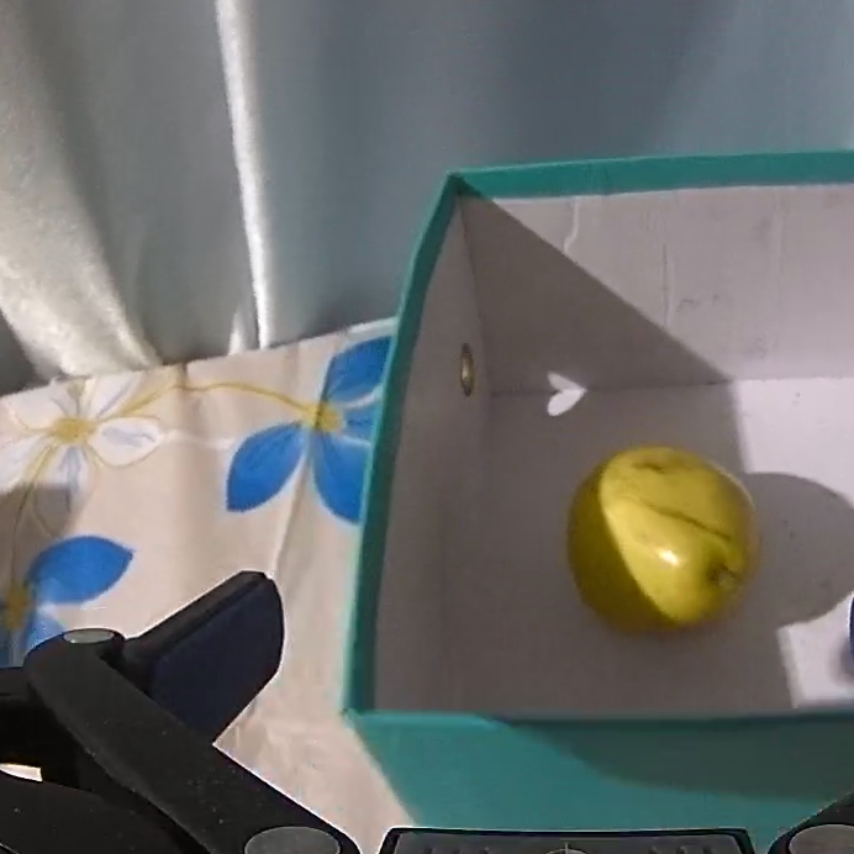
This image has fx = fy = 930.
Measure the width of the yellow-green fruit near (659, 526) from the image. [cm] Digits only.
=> 5.7
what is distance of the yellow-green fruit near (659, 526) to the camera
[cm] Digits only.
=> 26.4
